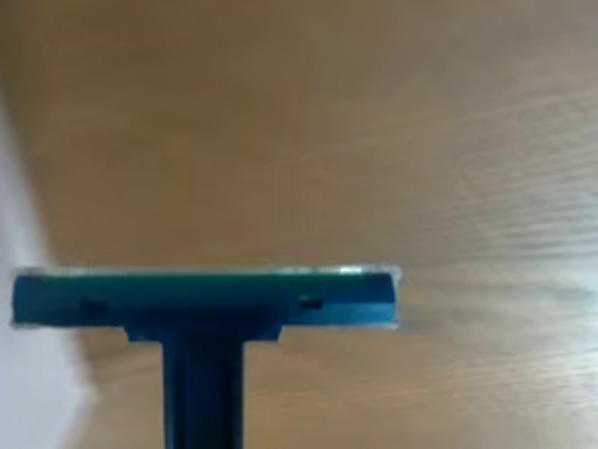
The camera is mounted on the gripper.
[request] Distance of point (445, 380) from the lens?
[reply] About 24.4 cm
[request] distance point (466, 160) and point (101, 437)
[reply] About 18.0 cm
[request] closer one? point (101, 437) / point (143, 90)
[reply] Point (143, 90)
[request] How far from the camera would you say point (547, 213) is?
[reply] About 21.7 cm
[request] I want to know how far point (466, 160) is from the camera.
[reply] About 21.1 cm
